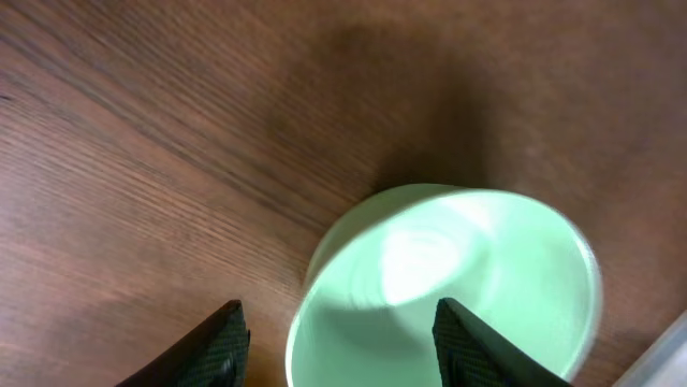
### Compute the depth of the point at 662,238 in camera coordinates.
19.1 cm

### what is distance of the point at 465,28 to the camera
13.8 cm

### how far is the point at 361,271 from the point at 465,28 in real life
11.1 cm

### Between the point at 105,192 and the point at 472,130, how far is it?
15.2 cm

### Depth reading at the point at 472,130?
15.2 cm

